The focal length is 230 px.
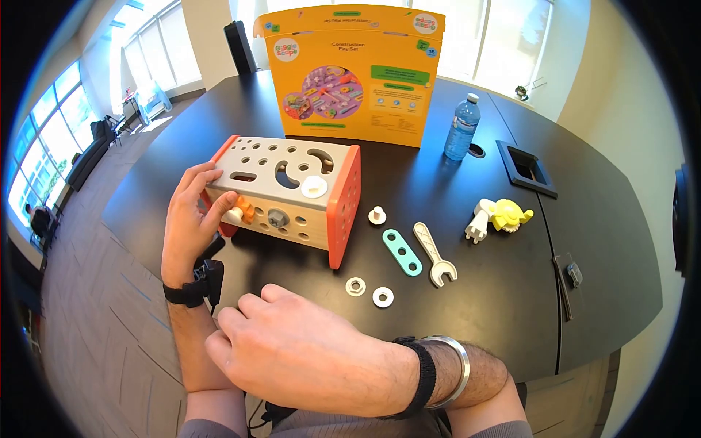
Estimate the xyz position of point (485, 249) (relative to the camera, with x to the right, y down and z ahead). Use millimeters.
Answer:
(286, 61, 403)

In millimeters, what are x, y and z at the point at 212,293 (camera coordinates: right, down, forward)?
(-212, 113, 291)

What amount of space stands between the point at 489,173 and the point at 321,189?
19.72 inches

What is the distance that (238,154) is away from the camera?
336mm

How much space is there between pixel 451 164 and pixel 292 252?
0.45 metres

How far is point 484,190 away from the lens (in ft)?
1.64

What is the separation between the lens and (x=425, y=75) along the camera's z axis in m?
0.39

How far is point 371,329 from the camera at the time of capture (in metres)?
0.32

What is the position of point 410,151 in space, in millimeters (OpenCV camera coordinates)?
(167, -186, 571)

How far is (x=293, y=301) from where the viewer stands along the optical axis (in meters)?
0.15

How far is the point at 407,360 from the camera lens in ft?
0.41

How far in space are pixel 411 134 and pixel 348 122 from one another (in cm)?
16.6

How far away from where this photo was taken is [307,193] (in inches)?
10.95

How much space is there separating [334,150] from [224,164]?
0.19 metres

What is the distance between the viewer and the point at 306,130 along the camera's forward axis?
1.906 feet

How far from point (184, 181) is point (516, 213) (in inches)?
24.78

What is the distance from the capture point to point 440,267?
375 mm

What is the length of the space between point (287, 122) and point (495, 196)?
0.58m
